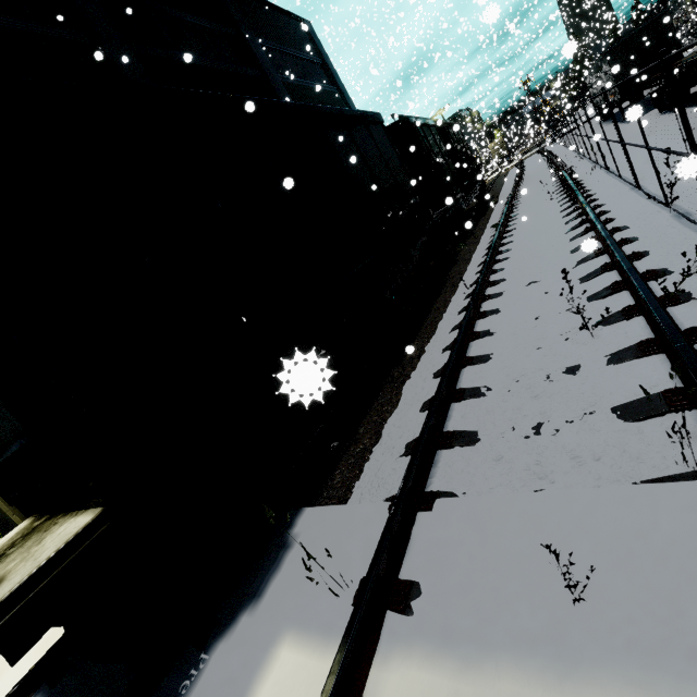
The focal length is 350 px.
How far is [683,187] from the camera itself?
20.1 feet

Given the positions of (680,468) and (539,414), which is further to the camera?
(539,414)

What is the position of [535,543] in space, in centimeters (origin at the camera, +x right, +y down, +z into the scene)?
(113, 119, 212)

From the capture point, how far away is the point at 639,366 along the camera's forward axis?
2936 mm

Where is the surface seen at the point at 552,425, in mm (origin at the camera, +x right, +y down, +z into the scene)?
(1728, 650, 2949)

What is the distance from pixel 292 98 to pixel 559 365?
63.5ft

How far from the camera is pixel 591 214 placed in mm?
6617

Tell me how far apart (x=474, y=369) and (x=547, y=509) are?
2331 millimetres

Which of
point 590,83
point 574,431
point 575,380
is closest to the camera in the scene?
point 574,431

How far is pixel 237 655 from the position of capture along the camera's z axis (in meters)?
2.64

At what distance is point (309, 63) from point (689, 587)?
26.4 m

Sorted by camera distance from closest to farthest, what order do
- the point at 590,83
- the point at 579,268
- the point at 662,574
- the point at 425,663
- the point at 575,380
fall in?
the point at 662,574, the point at 425,663, the point at 575,380, the point at 579,268, the point at 590,83

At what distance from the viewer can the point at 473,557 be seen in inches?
89.2

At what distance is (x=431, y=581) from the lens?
7.48 feet

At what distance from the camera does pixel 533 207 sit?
460 inches

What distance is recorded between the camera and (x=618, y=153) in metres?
12.2

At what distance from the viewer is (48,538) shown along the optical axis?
2.78 metres

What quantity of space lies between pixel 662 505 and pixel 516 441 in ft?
3.70

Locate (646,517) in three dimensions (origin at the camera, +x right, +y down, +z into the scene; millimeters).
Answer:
(1626, 924, 1902)

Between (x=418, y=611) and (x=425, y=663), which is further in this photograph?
(x=418, y=611)

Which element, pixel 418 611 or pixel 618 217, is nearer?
pixel 418 611

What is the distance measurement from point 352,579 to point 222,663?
1.17 metres

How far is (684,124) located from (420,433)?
4.18 m
